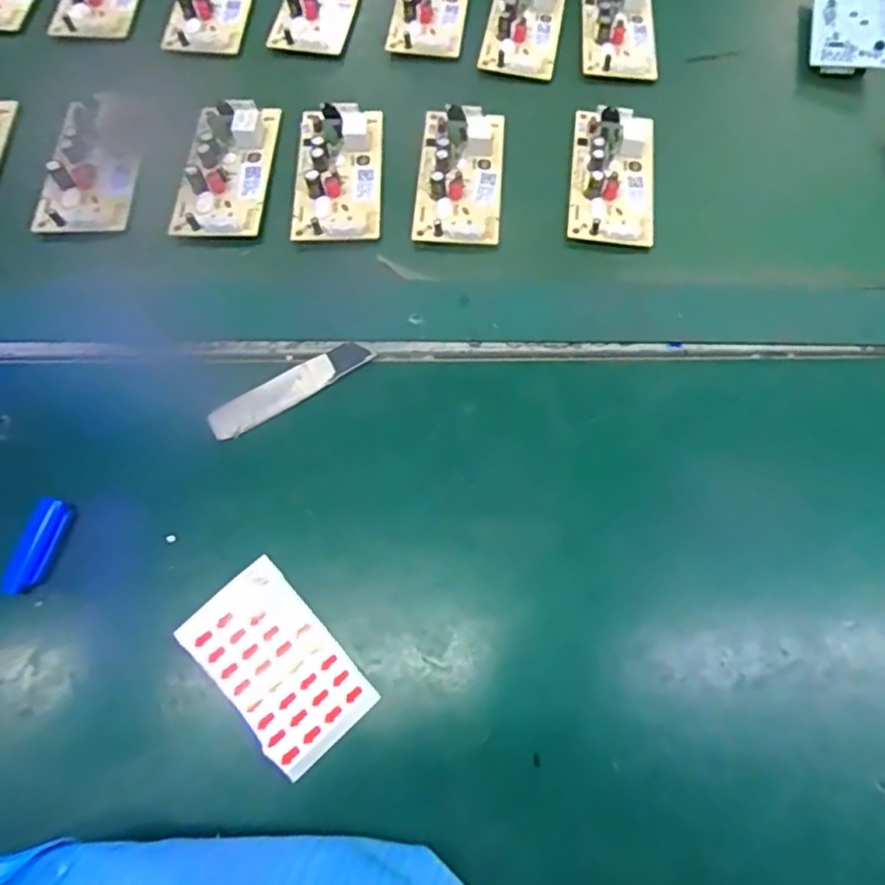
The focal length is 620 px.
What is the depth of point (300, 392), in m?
0.350
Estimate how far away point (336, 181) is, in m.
0.404
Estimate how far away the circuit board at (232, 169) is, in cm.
41.0
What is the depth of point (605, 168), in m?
0.412
